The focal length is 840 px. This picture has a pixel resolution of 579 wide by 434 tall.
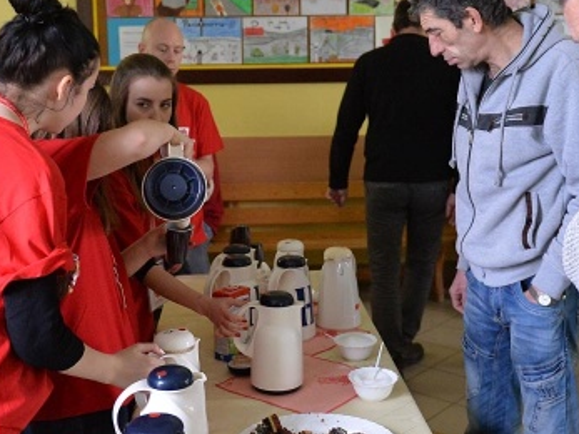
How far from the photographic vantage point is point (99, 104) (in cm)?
184

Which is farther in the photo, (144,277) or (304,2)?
(304,2)

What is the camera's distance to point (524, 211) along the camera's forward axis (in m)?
1.94

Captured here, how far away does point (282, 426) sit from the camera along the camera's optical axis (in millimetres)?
1605

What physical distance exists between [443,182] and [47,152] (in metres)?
2.30

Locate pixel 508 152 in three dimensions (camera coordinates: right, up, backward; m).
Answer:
(0.51, 0.15, -1.94)

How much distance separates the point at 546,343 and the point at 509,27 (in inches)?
29.9

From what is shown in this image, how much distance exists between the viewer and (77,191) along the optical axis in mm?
1577

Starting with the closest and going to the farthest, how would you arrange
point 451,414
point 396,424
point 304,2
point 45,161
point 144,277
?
point 45,161
point 396,424
point 144,277
point 451,414
point 304,2

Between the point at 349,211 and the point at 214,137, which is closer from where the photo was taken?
the point at 214,137

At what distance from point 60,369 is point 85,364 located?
0.16ft

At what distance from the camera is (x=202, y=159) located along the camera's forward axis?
3.09m

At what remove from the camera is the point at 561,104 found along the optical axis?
1860 mm

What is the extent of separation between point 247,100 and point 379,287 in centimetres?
164

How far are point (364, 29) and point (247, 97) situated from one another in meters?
0.77

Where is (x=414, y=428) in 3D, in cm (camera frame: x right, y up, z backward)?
(24, -41, -162)

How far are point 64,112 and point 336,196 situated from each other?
255 centimetres

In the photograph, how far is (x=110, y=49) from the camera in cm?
471

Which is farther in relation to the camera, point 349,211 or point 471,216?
point 349,211

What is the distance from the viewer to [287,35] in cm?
473

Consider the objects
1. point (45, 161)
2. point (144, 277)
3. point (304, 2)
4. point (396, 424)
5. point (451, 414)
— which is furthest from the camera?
point (304, 2)

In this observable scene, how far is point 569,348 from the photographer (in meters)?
2.00

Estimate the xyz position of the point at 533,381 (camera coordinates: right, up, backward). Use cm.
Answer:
(57, -39, -195)
